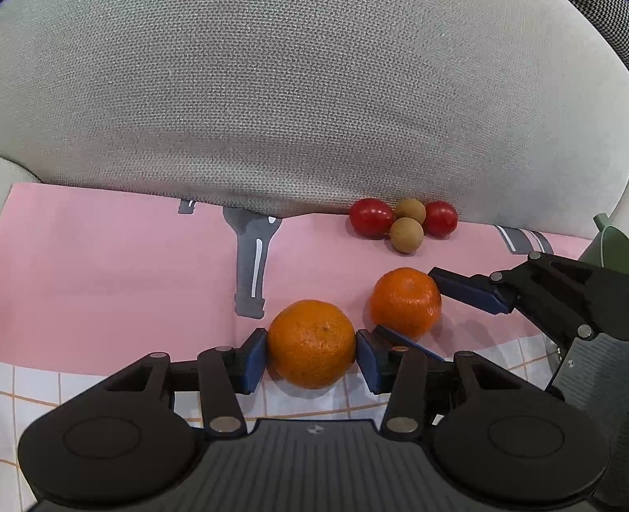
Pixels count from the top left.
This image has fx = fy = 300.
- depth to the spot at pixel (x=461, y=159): 20.7 centimeters
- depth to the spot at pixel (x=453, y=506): 3.4 centimeters
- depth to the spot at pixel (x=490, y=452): 4.4 centimeters
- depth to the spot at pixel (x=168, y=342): 13.0 centimeters
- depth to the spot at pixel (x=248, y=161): 18.5 centimeters
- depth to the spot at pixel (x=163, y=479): 4.0 centimeters
